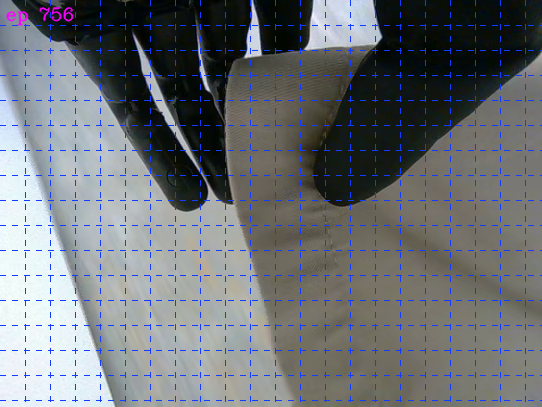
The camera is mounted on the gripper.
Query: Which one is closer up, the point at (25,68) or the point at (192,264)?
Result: the point at (192,264)
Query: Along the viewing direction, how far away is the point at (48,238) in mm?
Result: 622 mm
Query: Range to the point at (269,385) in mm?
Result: 512 mm
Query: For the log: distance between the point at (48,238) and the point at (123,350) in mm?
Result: 258 mm
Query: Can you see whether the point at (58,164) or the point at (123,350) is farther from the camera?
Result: the point at (58,164)
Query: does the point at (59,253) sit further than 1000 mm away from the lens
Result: no
